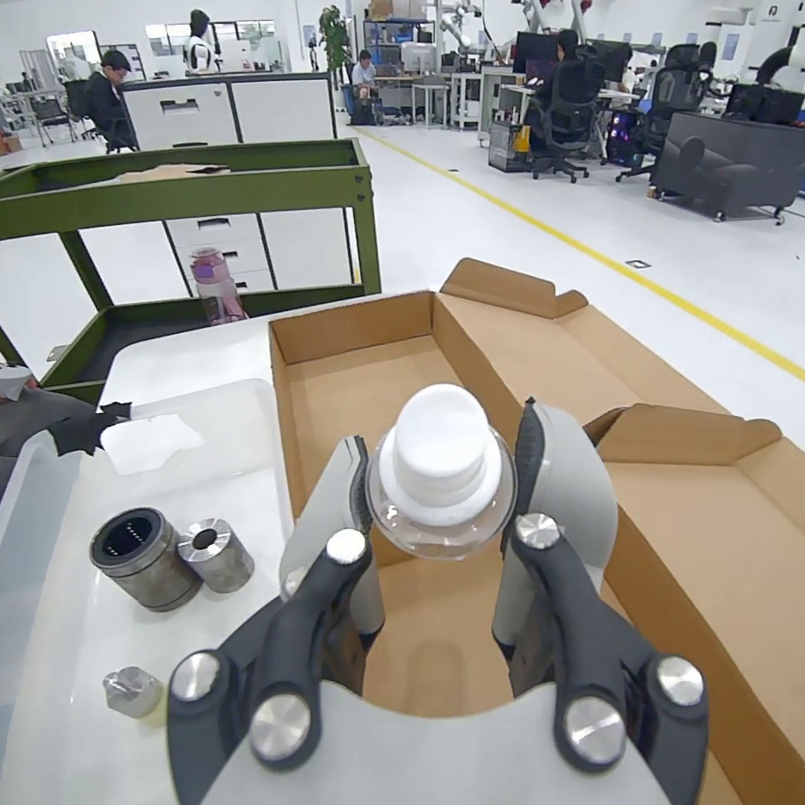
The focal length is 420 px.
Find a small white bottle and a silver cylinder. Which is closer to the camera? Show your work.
Small white bottle: pixel (441, 493), depth ~ 9.4 cm
Silver cylinder: pixel (141, 551), depth ~ 28.6 cm
Depths: 9.4 < 28.6
Closer to the camera: small white bottle
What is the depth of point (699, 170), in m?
3.070
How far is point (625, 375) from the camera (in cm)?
54.4
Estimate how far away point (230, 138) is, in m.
1.587
